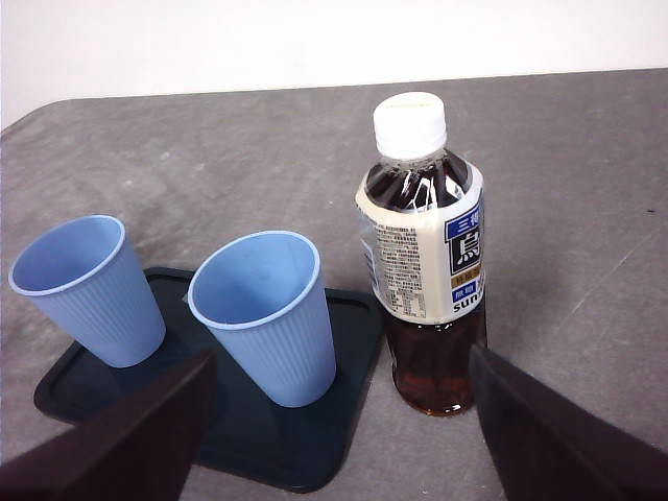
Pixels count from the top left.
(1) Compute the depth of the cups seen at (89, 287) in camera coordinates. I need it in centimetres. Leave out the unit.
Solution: 31.7
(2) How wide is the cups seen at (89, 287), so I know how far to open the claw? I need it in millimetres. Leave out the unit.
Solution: 75
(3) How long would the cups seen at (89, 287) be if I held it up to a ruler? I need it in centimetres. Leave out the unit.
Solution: 11.9
